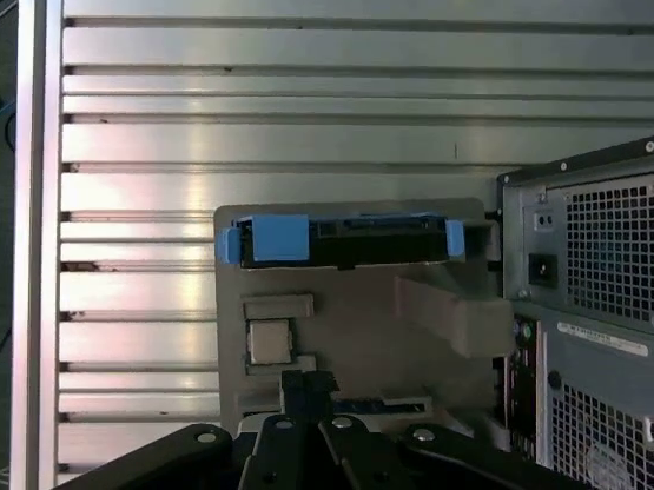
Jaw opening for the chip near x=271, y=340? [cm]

The chip near x=271, y=340: about 3.3 cm.

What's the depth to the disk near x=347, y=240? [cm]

22.3 cm from the camera.

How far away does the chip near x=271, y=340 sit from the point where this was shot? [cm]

The camera is 35.7 cm from the chip near x=271, y=340.

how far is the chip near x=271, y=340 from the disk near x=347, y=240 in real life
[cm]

Around 16.3 cm.

